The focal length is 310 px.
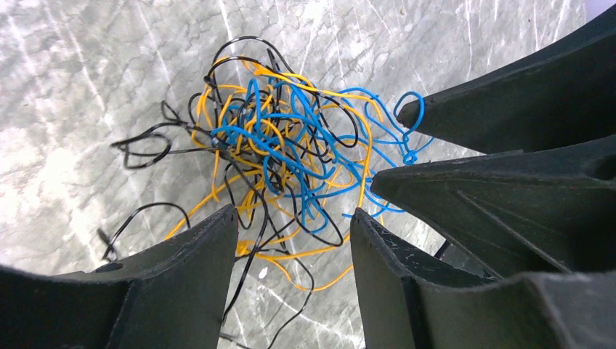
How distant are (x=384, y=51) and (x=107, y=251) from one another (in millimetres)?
226

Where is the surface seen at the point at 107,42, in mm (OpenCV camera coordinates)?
(-97, -65, 150)

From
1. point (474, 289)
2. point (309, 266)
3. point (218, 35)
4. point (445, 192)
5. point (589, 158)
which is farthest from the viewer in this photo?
point (309, 266)

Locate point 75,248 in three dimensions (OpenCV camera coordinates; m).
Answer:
(-0.116, 0.036, 0.155)

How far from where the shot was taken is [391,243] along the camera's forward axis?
0.319 ft

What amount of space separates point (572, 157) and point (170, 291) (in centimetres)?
11.9

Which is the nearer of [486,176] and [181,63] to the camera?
[486,176]

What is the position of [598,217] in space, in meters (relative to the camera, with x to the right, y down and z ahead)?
(0.089, 0.013, 0.095)

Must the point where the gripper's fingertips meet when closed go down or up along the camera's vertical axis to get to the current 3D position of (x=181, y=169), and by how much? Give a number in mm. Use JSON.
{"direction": "up", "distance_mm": 22}

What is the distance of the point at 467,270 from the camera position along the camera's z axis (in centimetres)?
33.9

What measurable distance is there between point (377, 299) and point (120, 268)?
0.068m

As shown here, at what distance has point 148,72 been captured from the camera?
0.529 ft

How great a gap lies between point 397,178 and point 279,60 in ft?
0.374

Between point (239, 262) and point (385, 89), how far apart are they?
168 mm

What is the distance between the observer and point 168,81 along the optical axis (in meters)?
0.166

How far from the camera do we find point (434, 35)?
0.265 meters

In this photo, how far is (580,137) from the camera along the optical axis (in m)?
0.144

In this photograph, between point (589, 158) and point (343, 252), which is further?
point (343, 252)

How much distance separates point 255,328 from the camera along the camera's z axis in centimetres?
21.6

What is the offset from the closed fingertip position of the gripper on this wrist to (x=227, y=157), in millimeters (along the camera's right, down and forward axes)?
(-41, -29, 36)

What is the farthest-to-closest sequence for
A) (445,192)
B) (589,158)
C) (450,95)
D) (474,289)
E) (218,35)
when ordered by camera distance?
1. (218,35)
2. (450,95)
3. (445,192)
4. (589,158)
5. (474,289)

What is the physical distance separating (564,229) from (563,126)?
6.5 centimetres

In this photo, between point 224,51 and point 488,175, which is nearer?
point 488,175

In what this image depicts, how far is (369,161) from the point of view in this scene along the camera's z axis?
0.247m

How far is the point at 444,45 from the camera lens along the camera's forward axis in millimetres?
273

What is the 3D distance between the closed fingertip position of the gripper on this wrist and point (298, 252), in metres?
0.084

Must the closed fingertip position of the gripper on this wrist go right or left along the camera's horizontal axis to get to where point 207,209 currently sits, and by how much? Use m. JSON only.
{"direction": "left", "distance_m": 0.054}
